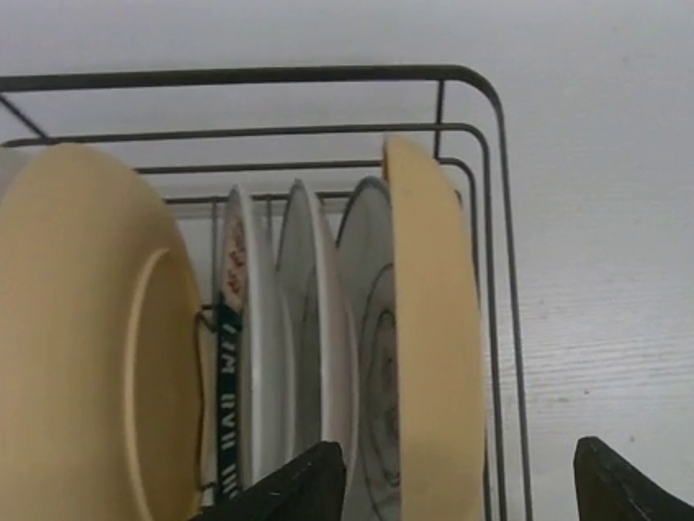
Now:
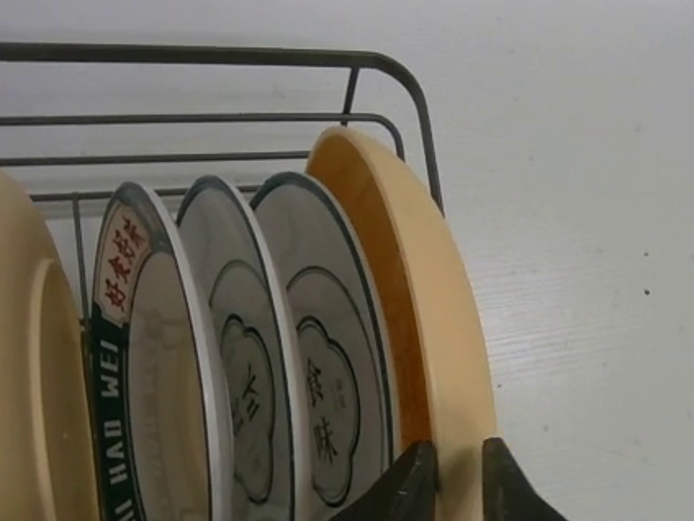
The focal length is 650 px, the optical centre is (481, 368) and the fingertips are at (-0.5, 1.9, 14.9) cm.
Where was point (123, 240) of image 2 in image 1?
[237, 236]
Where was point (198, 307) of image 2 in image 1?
[258, 295]
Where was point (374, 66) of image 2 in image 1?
[457, 78]
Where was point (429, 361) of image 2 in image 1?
[399, 350]
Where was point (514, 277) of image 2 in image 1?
[611, 285]
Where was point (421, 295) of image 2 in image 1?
[401, 285]
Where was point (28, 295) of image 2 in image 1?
[134, 282]
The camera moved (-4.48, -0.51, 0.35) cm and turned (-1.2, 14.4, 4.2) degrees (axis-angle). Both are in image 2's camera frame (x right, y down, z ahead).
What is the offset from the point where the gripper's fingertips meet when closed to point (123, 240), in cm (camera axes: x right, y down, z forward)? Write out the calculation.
Match in image 1: (237, 236)
Lens distortion: small
With the camera's turn undone = (237, 236) rotated by (1.2, -14.4, -4.2) degrees = (13, 229)
Parallax in x = 13 - 123 = -110 px
Pixels from centre = 13 - 481 = -468 px
Depth = (focal length * move right - pixels from centre * move ahead) / parallax = (650 * (-4.48) - (-468) * 0.35) / (-110) = (-2912 - (-163.8)) / (-110) = -2748.2 / (-110) = 25.0 cm
Right of the camera ~ -13.9 cm
Down from the camera ~ -5.0 cm
From the fingertips = (right, down, depth) - fingertips = (-13.9, -5.0, 25.0) - (-0.5, 1.9, 14.9) = (-13.4, -6.9, 10.1) cm
Would closing now pinch that exact spot? no
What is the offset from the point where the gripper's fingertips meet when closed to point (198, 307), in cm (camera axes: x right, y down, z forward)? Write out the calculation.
Match in image 1: (258, 295)
Lens distortion: small
With the camera's turn undone = (258, 295) rotated by (1.2, -14.4, -4.2) degrees = (46, 296)
Parallax in x = 46 - 198 = -152 px
Pixels from centre = 46 - 481 = -435 px
Depth = (focal length * move right - pixels from centre * move ahead) / parallax = (650 * (-4.48) - (-435) * 0.35) / (-152) = (-2912 - (-152.25)) / (-152) = -2759.75 / (-152) = 18.2 cm
Right of the camera = (x - centre x) * depth / focal length = (198 - 481) * 18.2 / 650 = -7.9 cm
Down from the camera = (y - centre y) * depth / focal length = (307 - 368) * 18.2 / 650 = -1.7 cm
From the fingertips = (right, down, depth) - fingertips = (-7.9, -1.7, 18.2) - (-0.5, 1.9, 14.9) = (-7.4, -3.6, 3.3) cm
Would closing now pinch that exact spot? no
